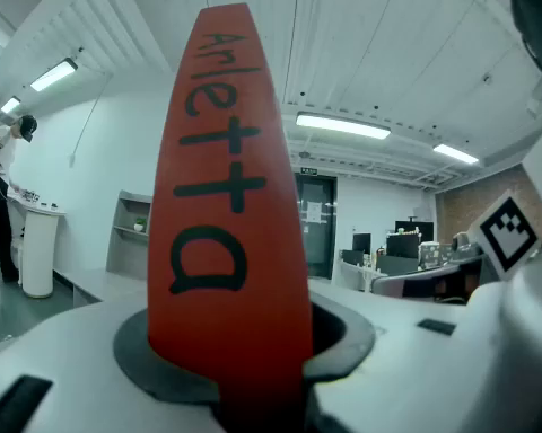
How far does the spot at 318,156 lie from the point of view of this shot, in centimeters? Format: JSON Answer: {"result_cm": 361.4}
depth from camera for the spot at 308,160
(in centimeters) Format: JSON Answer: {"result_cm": 377.3}
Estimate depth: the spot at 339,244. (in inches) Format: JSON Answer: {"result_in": 151.0}
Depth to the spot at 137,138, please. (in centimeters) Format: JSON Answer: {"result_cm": 115.7}
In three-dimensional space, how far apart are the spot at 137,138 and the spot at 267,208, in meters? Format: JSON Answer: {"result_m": 1.773}
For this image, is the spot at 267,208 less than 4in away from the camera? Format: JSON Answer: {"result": true}
